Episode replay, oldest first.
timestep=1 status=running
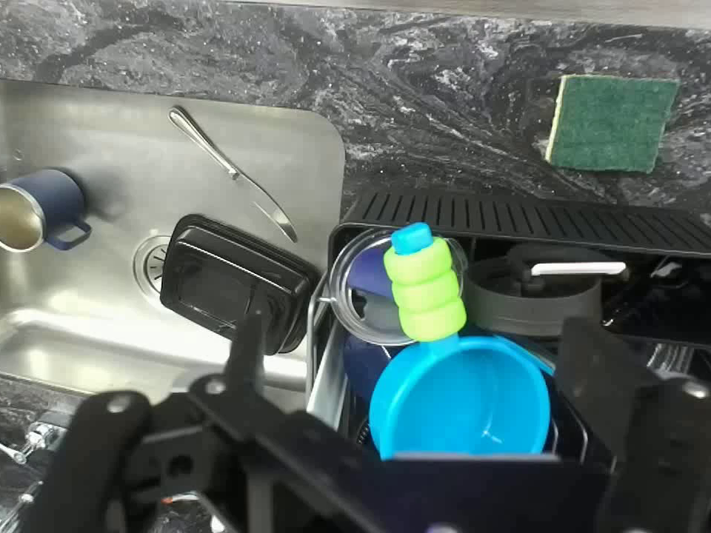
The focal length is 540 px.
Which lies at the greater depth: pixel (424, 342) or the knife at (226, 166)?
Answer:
The farther one is the knife at (226, 166).
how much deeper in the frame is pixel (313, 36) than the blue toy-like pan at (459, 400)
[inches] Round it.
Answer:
The gap is 3 inches.
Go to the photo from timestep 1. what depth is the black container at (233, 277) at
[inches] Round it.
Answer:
27 inches from the camera.
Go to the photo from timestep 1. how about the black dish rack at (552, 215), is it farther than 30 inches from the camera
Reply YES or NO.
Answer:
NO
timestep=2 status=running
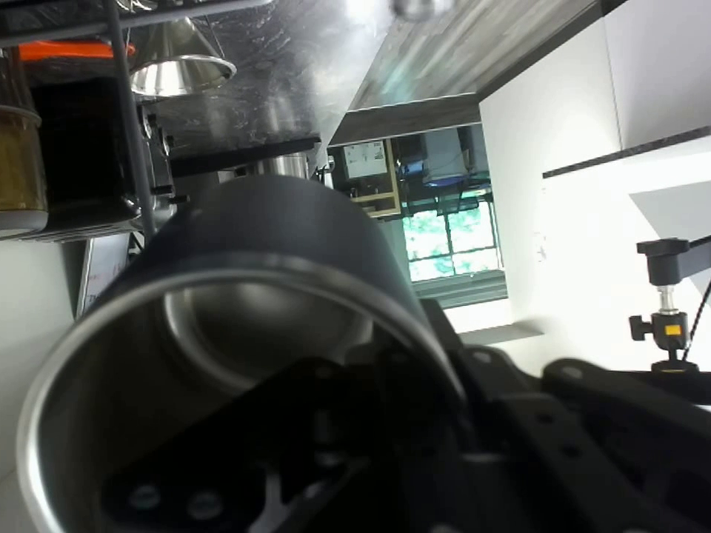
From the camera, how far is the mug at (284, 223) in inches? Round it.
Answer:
I'd say 5 inches.
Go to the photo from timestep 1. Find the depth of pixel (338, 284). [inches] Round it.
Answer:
About 15 inches from the camera.
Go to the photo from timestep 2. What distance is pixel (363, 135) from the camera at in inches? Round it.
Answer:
Somewhere near 212 inches.
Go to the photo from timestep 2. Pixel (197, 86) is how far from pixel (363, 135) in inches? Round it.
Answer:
Looks like 195 inches.
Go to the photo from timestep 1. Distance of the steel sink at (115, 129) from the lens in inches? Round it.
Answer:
The steel sink at (115, 129) sits about 27 inches away.
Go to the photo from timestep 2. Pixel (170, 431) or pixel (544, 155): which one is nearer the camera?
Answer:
Pixel (170, 431) is closer.
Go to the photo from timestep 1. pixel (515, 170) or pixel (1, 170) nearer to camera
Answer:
Pixel (515, 170), I think.
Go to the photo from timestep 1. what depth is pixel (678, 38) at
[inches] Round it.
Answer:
Around 17 inches.
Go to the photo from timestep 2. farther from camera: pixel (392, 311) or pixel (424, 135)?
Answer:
pixel (424, 135)
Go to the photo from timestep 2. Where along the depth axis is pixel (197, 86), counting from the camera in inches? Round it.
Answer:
22 inches or so.
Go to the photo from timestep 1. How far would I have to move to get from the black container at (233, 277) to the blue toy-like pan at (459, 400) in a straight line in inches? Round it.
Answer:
Looks like 15 inches.
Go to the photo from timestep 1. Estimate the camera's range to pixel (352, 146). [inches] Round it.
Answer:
I'd estimate 20 inches.
